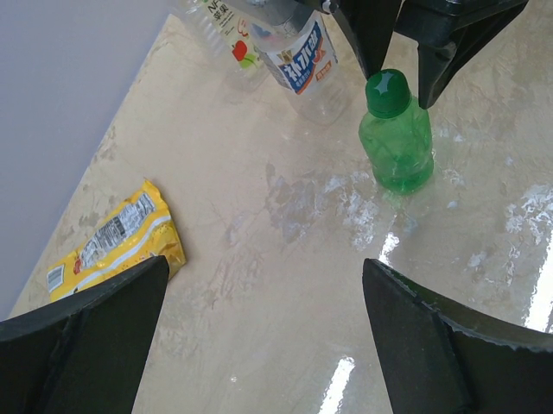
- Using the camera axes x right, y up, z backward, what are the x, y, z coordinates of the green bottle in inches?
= (3.5, 2.5, -10.5)
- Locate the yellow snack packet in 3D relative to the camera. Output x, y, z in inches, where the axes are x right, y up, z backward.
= (-8.1, -1.2, -19.2)
